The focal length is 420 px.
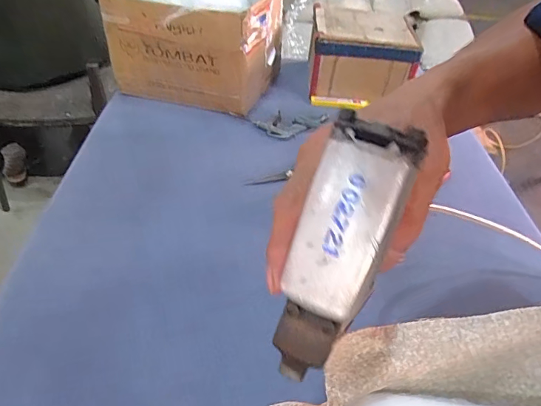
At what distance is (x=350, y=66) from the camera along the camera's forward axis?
880 mm

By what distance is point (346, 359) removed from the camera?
0.23 m

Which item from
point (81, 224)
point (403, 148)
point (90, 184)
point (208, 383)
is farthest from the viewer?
point (90, 184)

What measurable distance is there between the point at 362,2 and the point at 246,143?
1822 mm

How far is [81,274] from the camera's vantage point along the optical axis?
571 mm

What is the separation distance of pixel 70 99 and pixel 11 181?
1.920ft

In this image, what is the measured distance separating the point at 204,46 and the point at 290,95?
230 mm

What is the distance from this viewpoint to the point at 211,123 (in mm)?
844

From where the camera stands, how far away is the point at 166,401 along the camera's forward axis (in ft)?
1.47

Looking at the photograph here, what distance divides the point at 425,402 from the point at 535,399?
0.294 feet

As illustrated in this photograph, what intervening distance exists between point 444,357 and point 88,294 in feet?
1.51

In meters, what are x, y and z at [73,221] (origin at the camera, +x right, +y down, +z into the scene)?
(-0.311, 0.030, 0.649)

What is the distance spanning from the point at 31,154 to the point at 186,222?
1.51 metres

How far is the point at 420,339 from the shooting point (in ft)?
0.80

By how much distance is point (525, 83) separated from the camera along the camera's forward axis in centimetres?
33.5

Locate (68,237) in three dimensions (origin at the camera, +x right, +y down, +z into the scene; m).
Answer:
(-0.306, 0.052, 0.621)

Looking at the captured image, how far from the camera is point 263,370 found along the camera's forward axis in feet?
1.55

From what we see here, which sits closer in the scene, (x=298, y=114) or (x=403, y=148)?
(x=403, y=148)

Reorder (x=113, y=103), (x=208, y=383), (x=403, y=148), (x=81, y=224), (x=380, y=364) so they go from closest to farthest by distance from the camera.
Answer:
(x=403, y=148) < (x=380, y=364) < (x=208, y=383) < (x=81, y=224) < (x=113, y=103)

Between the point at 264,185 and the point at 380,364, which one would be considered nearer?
the point at 380,364

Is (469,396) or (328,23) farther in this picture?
(328,23)

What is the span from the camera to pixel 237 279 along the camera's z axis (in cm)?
56.9

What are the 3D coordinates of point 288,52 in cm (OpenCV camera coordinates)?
(7.6, -68.0, 196.1)
